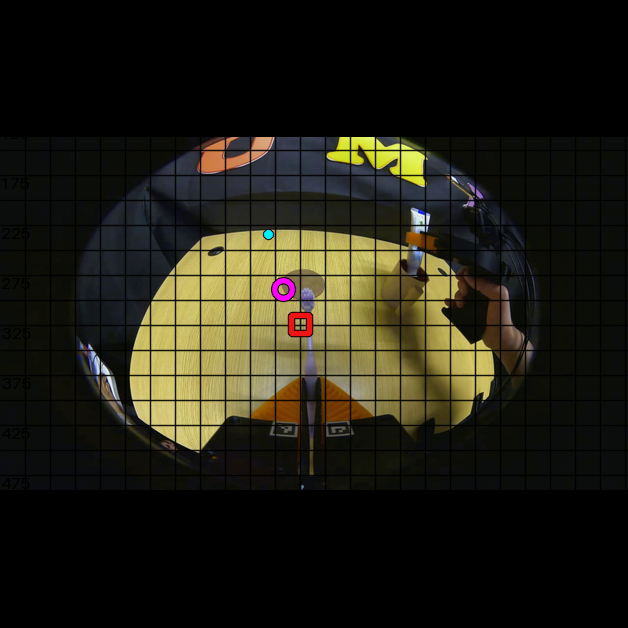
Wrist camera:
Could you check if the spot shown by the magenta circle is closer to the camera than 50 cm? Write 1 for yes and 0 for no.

1

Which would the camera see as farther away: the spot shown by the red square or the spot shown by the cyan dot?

The spot shown by the cyan dot.

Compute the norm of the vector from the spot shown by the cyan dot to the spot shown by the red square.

41.1 cm.

